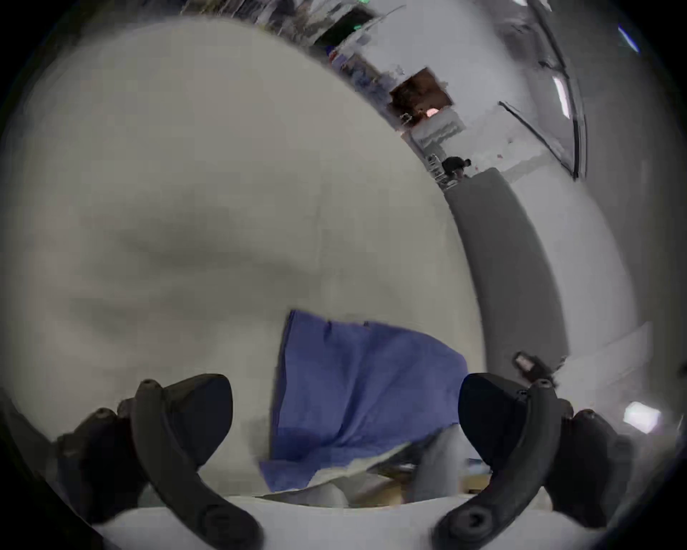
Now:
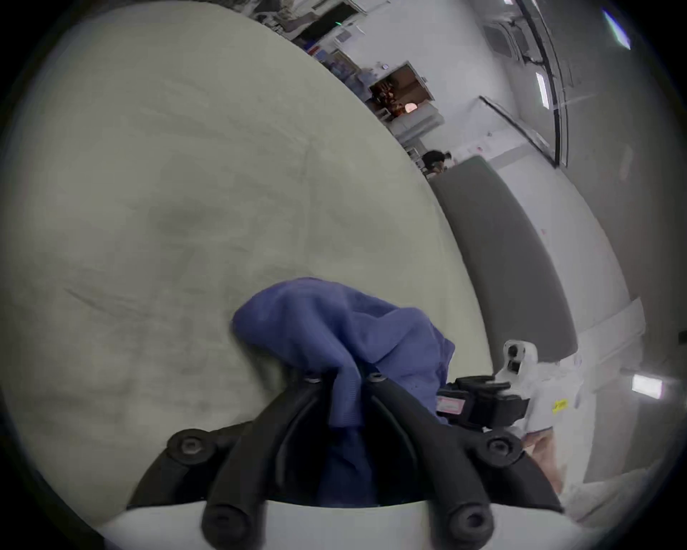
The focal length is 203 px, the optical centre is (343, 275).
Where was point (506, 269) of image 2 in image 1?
[511, 283]
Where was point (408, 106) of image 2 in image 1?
[429, 111]
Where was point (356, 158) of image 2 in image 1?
[367, 188]
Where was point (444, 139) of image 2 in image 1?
[464, 145]
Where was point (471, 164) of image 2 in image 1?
[485, 178]
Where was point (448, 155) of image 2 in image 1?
[468, 162]
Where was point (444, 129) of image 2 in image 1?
[465, 135]
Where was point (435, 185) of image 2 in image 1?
[450, 198]
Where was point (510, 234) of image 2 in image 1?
[518, 249]
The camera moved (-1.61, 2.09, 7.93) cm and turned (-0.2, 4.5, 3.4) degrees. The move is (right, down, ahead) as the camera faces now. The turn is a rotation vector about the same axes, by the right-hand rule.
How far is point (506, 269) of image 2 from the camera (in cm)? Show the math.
Same point in image 1: (511, 283)
Lens distortion: too large to triangulate
Estimated depth ≈ 86.0 cm
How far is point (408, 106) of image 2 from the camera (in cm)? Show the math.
Same point in image 1: (429, 111)
Lens distortion: too large to triangulate
Estimated depth ≈ 525.7 cm
